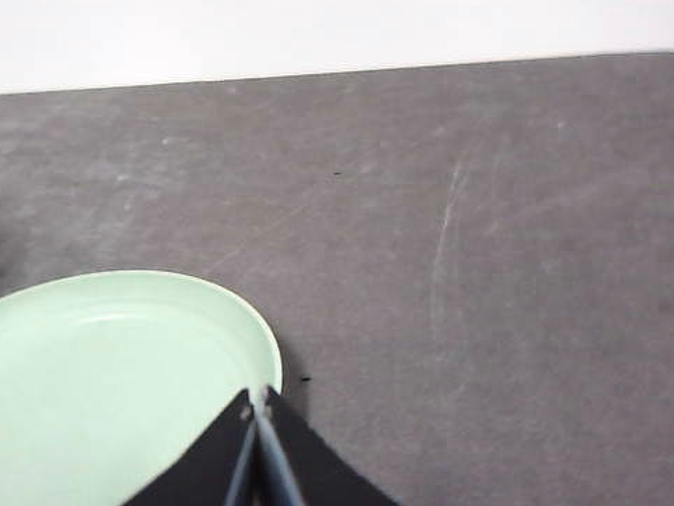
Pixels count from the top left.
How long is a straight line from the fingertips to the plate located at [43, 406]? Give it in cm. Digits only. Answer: 21.1
